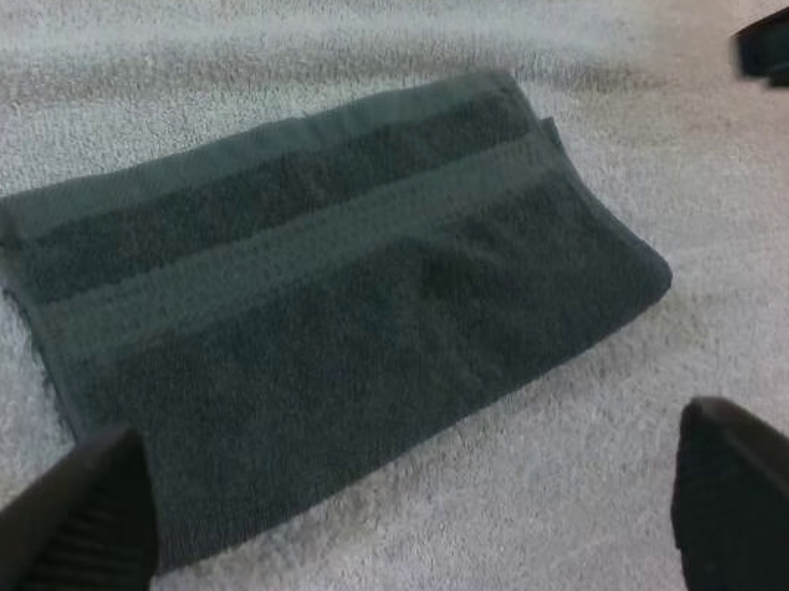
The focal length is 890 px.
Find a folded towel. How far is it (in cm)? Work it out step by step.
Position in the image: (323, 312)
Edges: (265, 125), (414, 445)
Span in pixels = sqrt((414 - 265)^2 + (445 - 125)^2) = 353 px
True span ≈ 15.5 cm
Distance from the camera = focal length * true span / span in pixels = 890 * 15.5 / 353 = 39.1 cm
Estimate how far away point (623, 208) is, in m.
0.49
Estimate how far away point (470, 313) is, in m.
0.42
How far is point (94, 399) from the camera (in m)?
0.33
